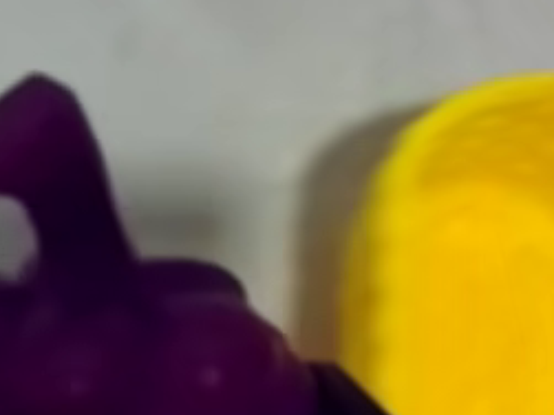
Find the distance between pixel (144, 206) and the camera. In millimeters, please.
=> 366
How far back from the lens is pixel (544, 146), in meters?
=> 0.36
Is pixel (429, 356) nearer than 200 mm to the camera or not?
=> Nope.
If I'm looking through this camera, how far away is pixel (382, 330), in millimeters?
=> 270
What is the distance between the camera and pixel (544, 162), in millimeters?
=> 376
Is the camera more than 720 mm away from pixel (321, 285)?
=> Nope.
